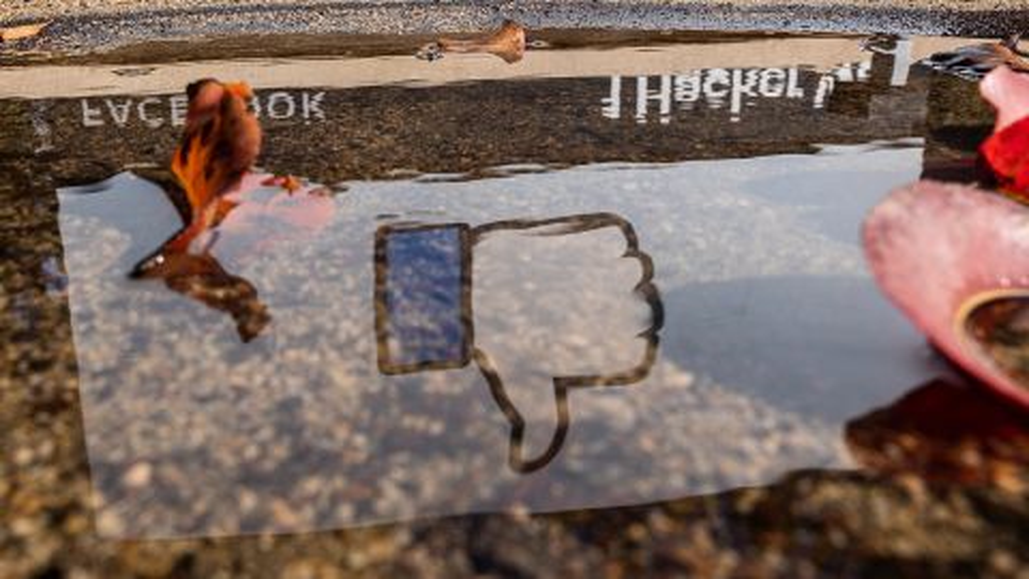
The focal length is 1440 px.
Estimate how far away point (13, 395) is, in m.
0.377
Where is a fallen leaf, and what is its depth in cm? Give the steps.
Pixel: (483, 43)
Endpoints: (416, 54), (524, 39)
Size in the image = √((524 − 416)² + (54 − 39)²) = 109 px
Physical size ≈ 6.0 cm
Depth = focal length × physical size / size in the image = 1440 × 6.0 / 109 = 79.3 cm
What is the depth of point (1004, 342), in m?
0.385
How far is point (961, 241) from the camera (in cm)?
39.3
